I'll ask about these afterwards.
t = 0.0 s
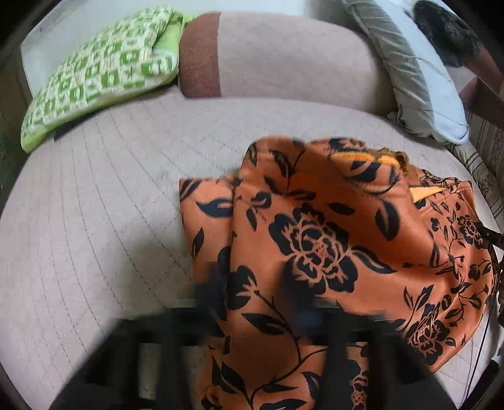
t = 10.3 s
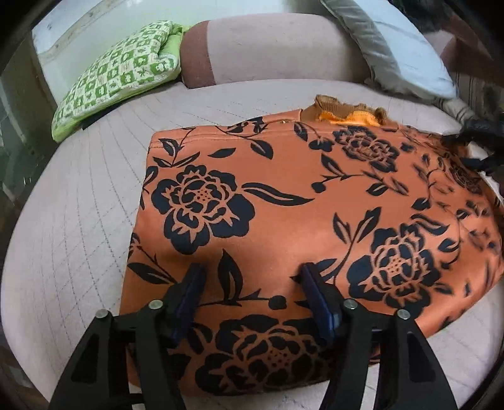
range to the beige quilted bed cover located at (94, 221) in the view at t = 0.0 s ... 19cm
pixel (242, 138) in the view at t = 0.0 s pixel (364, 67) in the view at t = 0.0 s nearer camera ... Pixel (242, 138) in the view at t = 0.0 s
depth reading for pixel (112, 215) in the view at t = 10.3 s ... 20cm
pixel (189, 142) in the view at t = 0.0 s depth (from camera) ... 27cm
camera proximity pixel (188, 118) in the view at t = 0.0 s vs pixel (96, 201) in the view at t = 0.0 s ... Pixel (96, 201) in the view at t = 0.0 s
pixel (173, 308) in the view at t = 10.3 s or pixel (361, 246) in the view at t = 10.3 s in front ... Pixel (173, 308) in the view at t = 10.3 s
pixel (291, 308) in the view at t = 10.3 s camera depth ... 11cm
